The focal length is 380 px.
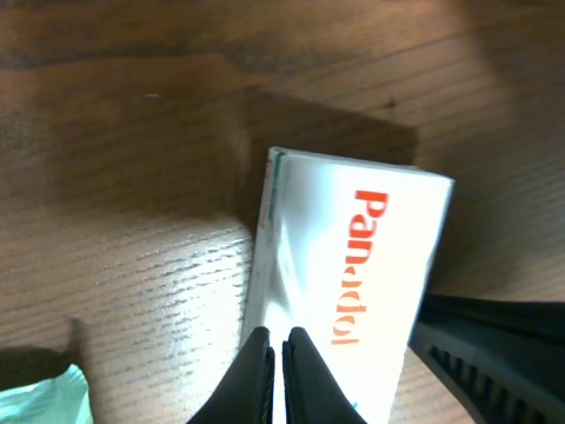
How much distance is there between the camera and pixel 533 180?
0.483ft

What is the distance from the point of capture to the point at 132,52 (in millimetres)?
107

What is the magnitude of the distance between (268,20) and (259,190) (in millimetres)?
51

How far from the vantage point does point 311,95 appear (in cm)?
12.1

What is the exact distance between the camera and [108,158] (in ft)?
0.370

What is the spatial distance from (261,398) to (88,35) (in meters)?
0.102

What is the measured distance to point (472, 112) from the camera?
0.134 m

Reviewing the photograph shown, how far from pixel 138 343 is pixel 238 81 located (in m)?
0.093

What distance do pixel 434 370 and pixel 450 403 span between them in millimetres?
48

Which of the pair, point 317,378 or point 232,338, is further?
point 232,338

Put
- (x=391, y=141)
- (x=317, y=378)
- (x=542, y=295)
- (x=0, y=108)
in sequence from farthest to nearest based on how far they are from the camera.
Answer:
1. (x=542, y=295)
2. (x=391, y=141)
3. (x=0, y=108)
4. (x=317, y=378)

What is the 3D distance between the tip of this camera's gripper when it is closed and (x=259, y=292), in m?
0.024

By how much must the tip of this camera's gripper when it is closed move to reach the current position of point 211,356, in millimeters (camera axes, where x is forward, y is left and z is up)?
(42, 23, -18)

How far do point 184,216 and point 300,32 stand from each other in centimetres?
6.7

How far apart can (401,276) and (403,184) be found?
0.028 meters

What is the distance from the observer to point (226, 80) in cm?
11.4

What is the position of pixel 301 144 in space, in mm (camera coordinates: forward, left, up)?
(124, -6, 22)

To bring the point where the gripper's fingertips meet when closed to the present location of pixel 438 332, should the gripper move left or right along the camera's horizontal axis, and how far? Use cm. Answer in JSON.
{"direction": "right", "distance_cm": 5.3}

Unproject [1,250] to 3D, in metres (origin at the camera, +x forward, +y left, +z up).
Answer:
(0.113, 0.085, -0.012)

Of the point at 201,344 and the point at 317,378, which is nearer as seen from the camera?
the point at 317,378

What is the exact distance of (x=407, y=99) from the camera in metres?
0.128

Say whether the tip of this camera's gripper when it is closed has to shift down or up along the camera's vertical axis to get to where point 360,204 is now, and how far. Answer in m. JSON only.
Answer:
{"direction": "up", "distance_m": 0.036}

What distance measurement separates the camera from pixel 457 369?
13.0cm

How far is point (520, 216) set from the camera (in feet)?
0.493

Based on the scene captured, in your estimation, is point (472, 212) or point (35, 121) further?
point (472, 212)

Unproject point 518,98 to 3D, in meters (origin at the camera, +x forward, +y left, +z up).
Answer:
(0.137, -0.084, 0.040)

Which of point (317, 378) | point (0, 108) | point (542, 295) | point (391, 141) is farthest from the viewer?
point (542, 295)
